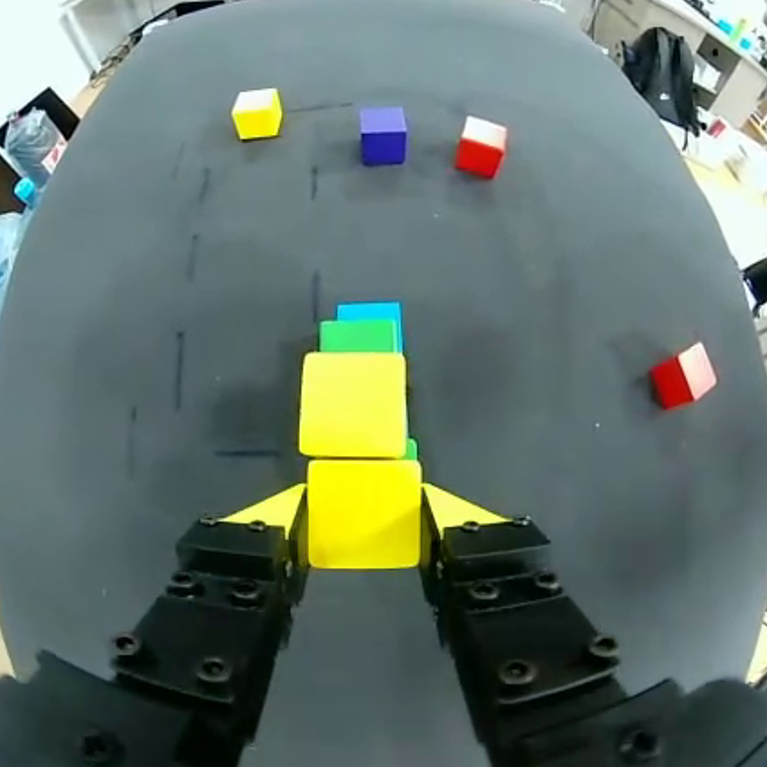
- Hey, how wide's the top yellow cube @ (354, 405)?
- About 3.0 centimeters.
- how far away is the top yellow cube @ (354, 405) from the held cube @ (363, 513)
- About 3.1 centimeters.
